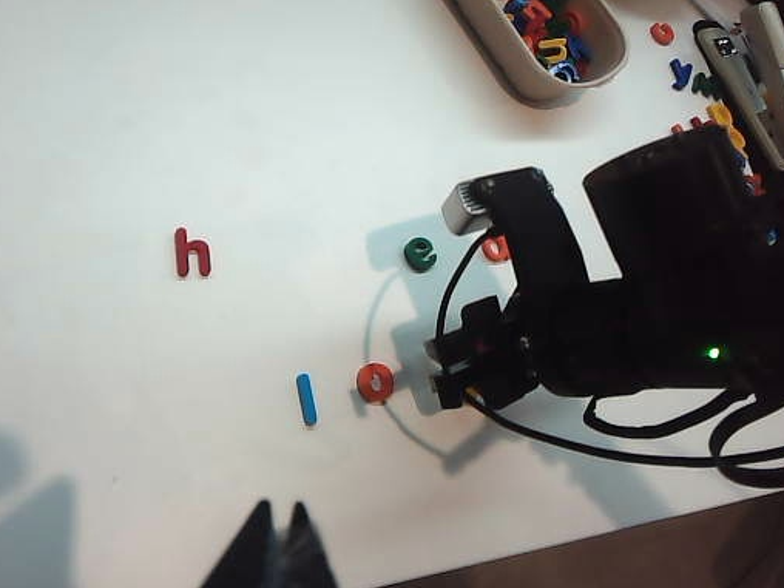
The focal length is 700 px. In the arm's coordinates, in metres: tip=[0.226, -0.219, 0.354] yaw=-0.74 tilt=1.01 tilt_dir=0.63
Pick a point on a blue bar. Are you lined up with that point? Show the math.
Blue bar: at (309, 411)
Where the gripper would land if lowered straight down: (129, 582)
Gap right in the image: about 0.092 m
Gap up in the image: about 0.098 m
Image right, in the arm's axes = (cos(yaw), sin(yaw)) = (cos(-0.74), sin(-0.74)) = (0.738, -0.674)
Image up, in the arm's axes = (-sin(yaw), cos(yaw)) = (0.674, 0.738)
Move = gap right * image right + gap up * image up = 0.092 * (0.738, -0.674) + 0.098 * (0.674, 0.738) = (0.134, 0.010) m
Target = tip + move = (0.226, -0.219) + (0.134, 0.010) = (0.360, -0.209) m
Length of the move = sqrt(0.134^2 + 0.010^2) = 0.134 m
Lined up (within 0.02 m)? 0.134 >= 0.02, so no
